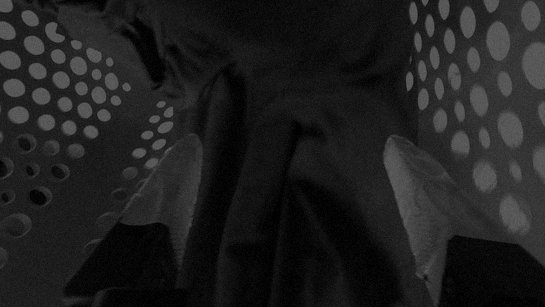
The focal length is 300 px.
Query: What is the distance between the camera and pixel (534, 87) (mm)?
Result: 130
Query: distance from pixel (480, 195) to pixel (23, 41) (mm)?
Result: 386
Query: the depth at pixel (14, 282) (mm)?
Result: 233
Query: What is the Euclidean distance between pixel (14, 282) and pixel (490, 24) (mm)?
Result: 363
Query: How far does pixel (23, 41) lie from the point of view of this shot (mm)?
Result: 268
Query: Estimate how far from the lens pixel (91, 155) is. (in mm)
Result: 315
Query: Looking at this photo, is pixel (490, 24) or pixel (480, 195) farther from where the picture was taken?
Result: pixel (480, 195)
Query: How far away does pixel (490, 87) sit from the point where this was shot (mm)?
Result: 157
